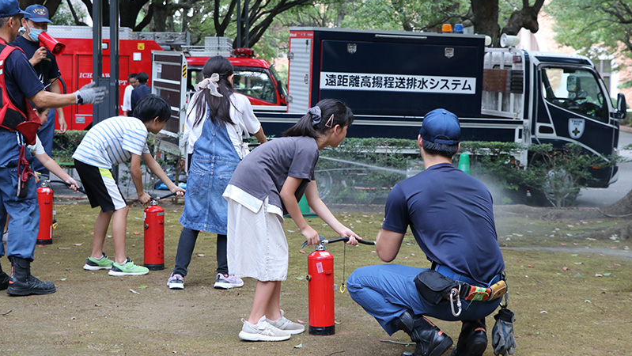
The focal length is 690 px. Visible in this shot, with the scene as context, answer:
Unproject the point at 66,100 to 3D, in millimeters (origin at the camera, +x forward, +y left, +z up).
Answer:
(4938, 1778, 548)

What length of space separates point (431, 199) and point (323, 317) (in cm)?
118

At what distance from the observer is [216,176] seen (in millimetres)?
5409

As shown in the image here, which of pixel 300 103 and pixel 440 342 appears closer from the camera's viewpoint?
pixel 440 342

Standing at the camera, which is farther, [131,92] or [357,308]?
[131,92]

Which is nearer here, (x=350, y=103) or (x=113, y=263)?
(x=113, y=263)

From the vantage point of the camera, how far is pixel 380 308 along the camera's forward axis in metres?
3.88

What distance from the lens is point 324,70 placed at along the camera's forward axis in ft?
37.2

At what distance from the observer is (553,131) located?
1116 cm

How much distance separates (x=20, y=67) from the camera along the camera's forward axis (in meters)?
4.87

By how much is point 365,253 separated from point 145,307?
2.78 meters

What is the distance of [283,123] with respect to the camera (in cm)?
1040

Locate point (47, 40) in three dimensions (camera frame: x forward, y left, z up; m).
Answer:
(5.52, 2.13, 1.09)

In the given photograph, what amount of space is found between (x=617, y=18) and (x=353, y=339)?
3298 centimetres

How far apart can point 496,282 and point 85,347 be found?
2365mm

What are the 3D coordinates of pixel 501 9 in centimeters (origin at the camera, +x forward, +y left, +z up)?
(3148, -842, 765)

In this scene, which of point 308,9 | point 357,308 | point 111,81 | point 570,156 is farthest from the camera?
point 308,9

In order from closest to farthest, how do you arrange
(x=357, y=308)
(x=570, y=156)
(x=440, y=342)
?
(x=440, y=342)
(x=357, y=308)
(x=570, y=156)

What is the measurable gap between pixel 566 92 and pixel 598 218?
2.85 m

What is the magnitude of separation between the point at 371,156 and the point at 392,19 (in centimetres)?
1512

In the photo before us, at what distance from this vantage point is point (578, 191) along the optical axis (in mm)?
10577

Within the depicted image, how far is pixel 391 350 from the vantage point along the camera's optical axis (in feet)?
13.8

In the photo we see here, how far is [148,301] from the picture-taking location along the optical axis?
5.11 meters
